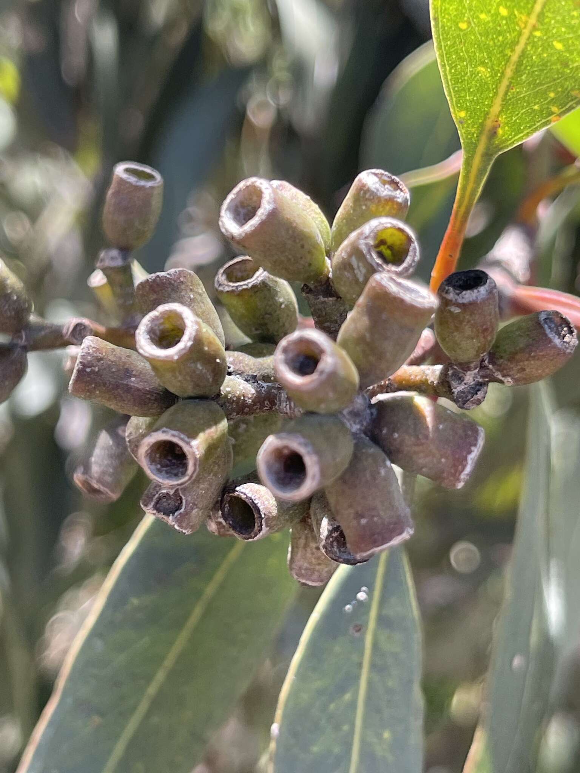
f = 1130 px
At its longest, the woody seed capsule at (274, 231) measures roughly 1.4 centimeters.
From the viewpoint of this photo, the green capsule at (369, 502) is 11.2 centimeters away.
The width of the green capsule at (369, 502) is 0.7 centimeters.
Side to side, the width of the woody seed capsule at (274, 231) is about 0.7 centimeters.
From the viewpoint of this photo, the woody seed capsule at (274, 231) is 12.0 centimeters away.
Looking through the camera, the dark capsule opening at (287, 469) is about 10.9 centimeters away.
